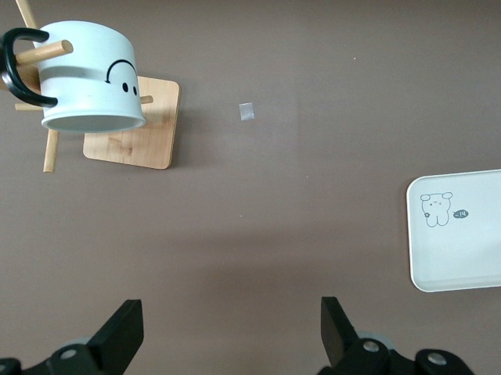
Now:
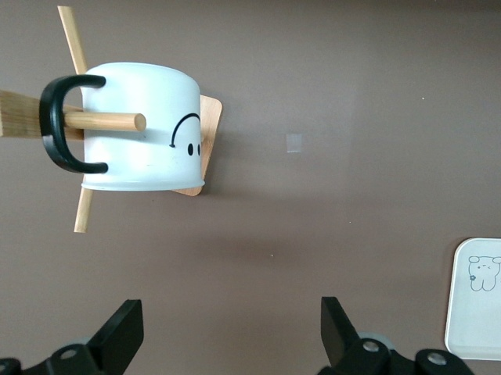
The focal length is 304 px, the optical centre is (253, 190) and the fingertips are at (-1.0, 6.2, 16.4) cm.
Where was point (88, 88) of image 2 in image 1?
[37, 43]
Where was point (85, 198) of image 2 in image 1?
[51, 142]
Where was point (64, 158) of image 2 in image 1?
[22, 91]
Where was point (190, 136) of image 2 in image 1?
[124, 77]
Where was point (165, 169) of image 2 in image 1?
[104, 99]
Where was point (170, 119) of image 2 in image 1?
[103, 61]
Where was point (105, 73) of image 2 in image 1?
[48, 30]
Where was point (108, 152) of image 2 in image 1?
[56, 89]
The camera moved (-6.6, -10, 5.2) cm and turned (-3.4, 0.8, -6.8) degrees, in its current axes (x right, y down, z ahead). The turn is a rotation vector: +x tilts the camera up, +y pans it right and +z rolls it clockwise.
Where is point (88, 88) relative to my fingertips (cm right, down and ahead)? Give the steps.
Same point in image 1: (37, 43)
Lens distortion: small
With the camera's turn undone = (37, 43) rotated by (3.4, -0.8, 6.8) degrees = (44, -8)
Disparity in y = -8 − 88 = -96 px
Pixels from centre = -8 − 190 = -198 px
Depth = (focal length × move down − pixels from centre × move ahead) / disparity = (304 × (-10) − (-198) × 5.2) / (-96) = (-3040 − (-1029.6)) / (-96) = -2010.4 / (-96) = 20.9 cm
Right of the camera ≈ -11.5 cm
Down from the camera ≈ -7.1 cm
Offset = (right, down, depth) − fingertips = (-11.5, -7.1, 20.9) − (-1.0, 6.2, 16.4) = (-10.5, -13.3, 4.5) cm
If I closed now, would that point be between the fingertips? no
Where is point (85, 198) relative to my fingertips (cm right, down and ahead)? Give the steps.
Same point in image 1: (51, 142)
Lens distortion: small
With the camera's turn undone = (51, 142) rotated by (3.4, -0.8, 6.8) degrees = (50, 98)
Disparity in y = 98 − 198 = -100 px
Pixels from centre = 98 − 190 = -92 px
Depth = (focal length × move down − pixels from centre × move ahead) / disparity = (304 × (-10) − (-92) × 5.2) / (-100) = (-3040 − (-478.4)) / (-100) = -2561.6 / (-100) = 25.6 cm
Right of the camera = (x − centre x) × depth / focal length = (85 − 253) × 25.6 / 304 = -14.1 cm
Down from the camera = (y − centre y) × depth / focal length = (198 − 190) × 25.6 / 304 = 0.7 cm
Offset = (right, down, depth) − fingertips = (-14.1, 0.7, 25.6) − (-1.0, 6.2, 16.4) = (-13.1, -5.5, 9.2) cm
If I closed now, would that point be between the fingertips? no
